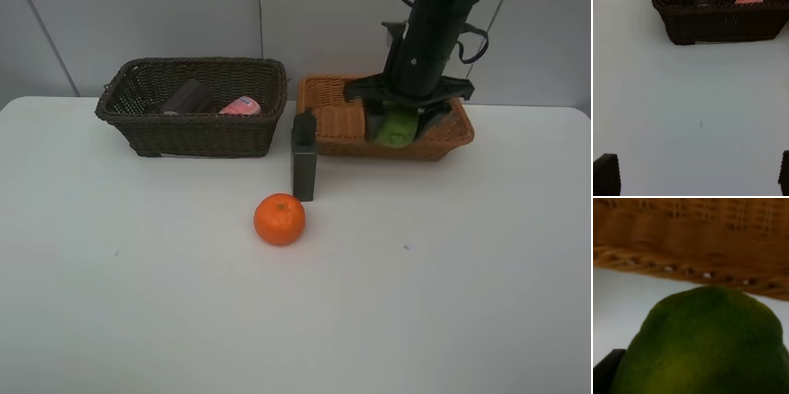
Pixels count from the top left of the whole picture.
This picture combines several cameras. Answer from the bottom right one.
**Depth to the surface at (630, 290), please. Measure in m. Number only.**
0.229

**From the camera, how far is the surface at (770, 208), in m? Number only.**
0.200

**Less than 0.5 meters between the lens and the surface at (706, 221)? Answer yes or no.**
Yes.

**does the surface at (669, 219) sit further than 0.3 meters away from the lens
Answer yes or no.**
No.

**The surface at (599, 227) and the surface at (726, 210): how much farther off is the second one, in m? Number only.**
0.026

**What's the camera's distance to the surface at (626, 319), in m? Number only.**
0.236

